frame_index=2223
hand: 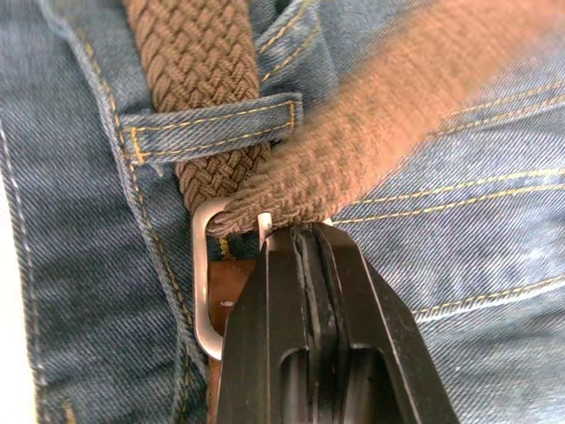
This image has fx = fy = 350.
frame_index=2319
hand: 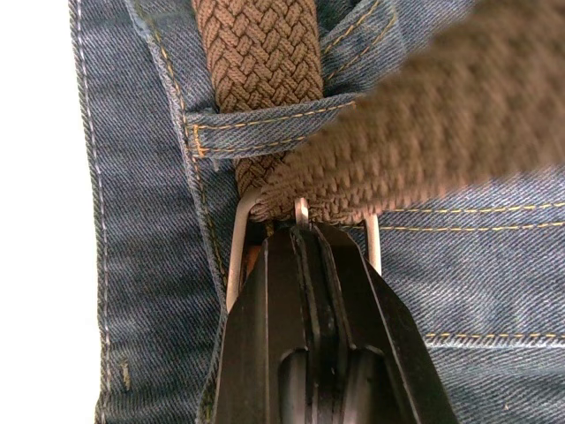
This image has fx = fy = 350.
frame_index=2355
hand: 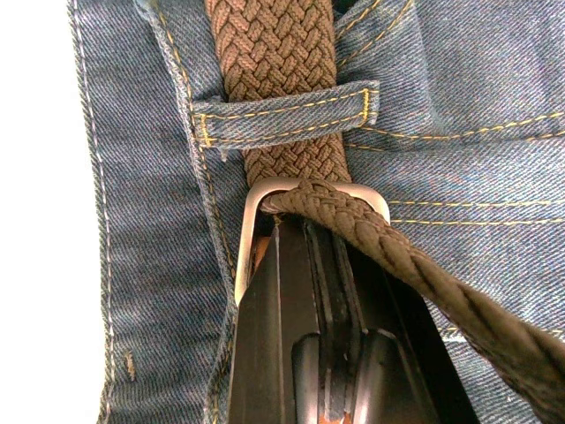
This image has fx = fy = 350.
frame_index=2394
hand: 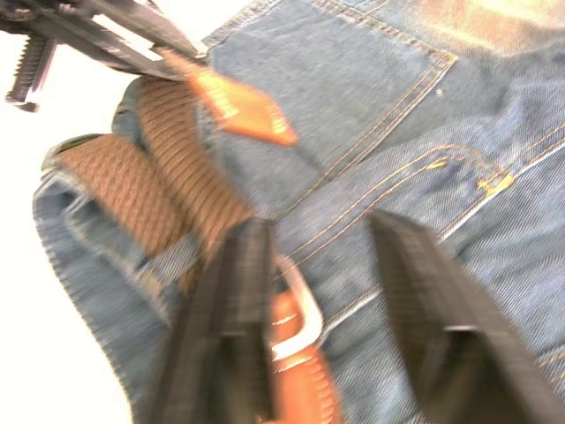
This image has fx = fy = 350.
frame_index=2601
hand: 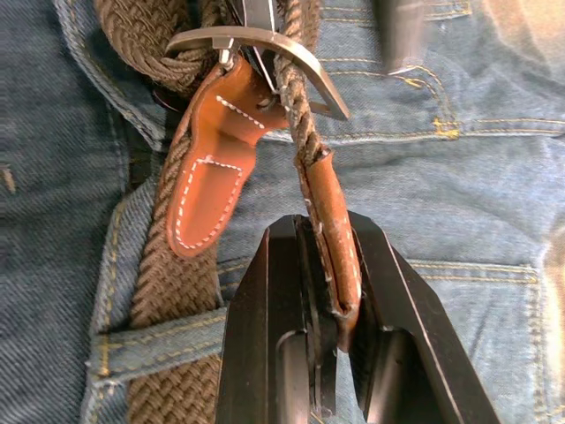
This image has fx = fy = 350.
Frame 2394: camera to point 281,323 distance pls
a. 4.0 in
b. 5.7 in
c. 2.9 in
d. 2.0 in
b. 5.7 in
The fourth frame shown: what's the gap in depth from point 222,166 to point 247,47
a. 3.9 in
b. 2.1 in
b. 2.1 in
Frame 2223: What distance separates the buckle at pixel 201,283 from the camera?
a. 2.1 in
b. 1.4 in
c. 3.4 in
c. 3.4 in
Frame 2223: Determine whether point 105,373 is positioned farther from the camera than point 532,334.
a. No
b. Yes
a. No
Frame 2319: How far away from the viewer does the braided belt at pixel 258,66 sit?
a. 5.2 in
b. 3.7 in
b. 3.7 in
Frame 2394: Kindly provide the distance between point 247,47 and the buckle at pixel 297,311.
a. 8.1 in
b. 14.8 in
a. 8.1 in
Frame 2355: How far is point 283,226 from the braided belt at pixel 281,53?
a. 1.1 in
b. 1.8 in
b. 1.8 in
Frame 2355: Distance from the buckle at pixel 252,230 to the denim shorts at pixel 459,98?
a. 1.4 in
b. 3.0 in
b. 3.0 in
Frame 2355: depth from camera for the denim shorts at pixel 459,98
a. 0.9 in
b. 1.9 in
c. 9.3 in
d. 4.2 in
d. 4.2 in
